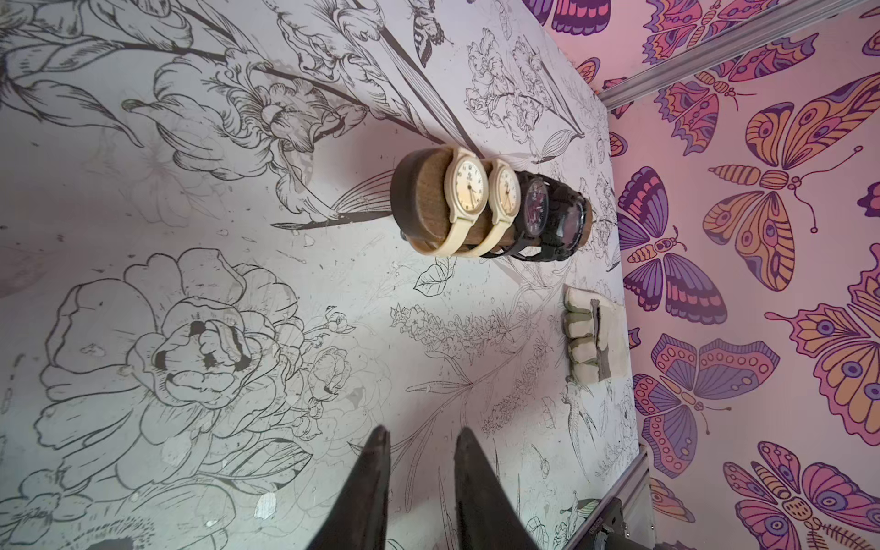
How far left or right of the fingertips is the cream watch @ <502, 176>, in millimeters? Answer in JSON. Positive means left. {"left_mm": -49}
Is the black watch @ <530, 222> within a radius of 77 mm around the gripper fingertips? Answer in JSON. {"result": false}
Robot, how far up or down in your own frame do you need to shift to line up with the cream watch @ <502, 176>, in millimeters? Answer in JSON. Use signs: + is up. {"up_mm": 49}
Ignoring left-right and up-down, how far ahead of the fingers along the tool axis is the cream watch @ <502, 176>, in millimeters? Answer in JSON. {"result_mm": 136}
